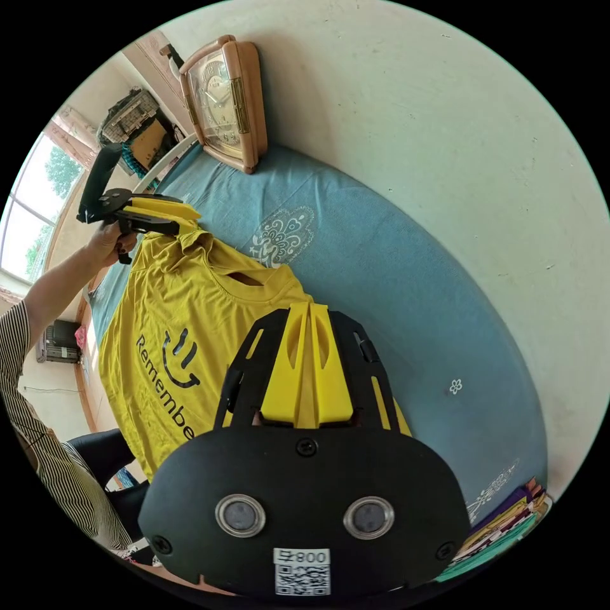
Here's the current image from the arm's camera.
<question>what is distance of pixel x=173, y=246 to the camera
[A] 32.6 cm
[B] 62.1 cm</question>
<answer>A</answer>
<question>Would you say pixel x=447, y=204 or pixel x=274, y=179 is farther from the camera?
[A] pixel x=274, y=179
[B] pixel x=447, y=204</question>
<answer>A</answer>
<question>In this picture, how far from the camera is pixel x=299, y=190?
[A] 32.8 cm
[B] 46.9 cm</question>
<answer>A</answer>
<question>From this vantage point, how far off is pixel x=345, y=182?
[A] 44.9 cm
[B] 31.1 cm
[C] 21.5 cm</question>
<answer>B</answer>
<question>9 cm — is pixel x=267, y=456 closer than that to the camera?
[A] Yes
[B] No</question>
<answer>A</answer>
